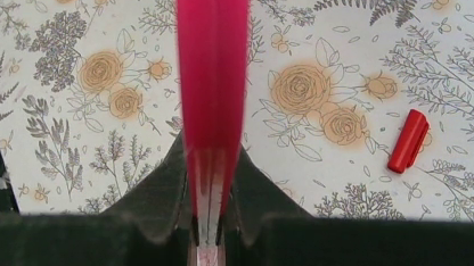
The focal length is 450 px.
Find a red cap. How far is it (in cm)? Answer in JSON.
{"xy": [415, 127], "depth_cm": 28.8}
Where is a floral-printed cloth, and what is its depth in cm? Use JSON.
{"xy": [433, 2], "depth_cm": 33.0}
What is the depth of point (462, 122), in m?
0.289
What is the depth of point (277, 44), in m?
0.350
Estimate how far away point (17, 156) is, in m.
0.372
